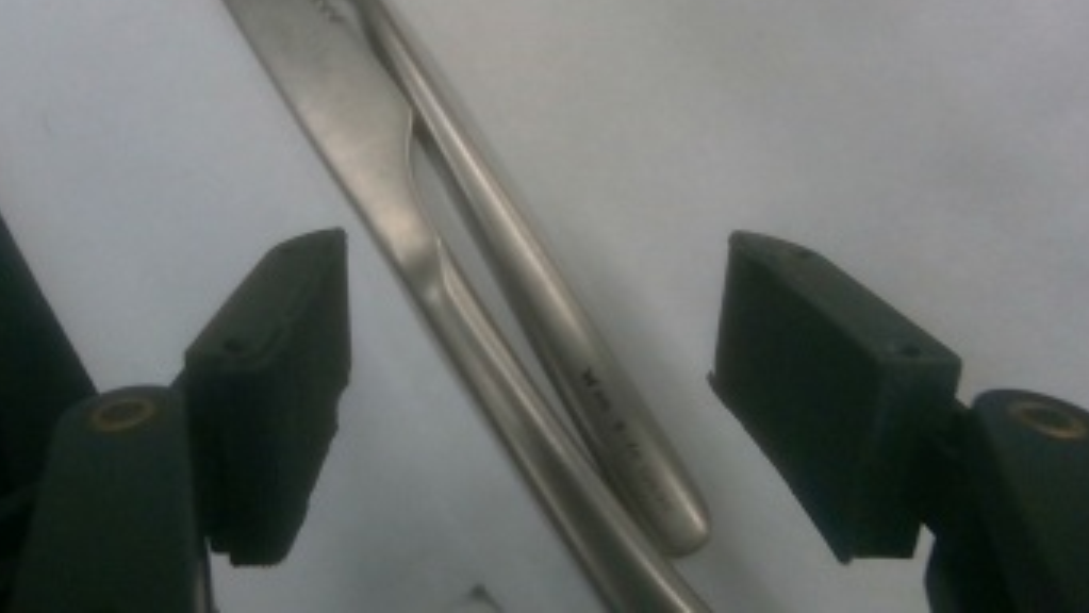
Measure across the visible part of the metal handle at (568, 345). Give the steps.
True size ≈ 12.9 cm
Edge pixels: (359, 3), (692, 548)
Size in the image = √((692 − 359)² + (548 − 3)²) = 639 px
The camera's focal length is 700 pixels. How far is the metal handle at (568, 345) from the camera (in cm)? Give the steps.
Distance = focal length × true size / size in the image = 700 × 12.9 / 639 = 14.1 cm
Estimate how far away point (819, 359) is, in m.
0.08
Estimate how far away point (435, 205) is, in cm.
14.4
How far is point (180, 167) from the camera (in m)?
0.15
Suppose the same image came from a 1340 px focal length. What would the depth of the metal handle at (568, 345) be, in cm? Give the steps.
Distance = focal length × true size / size in the image = 1340 × 12.9 / 639 = 27.1 cm
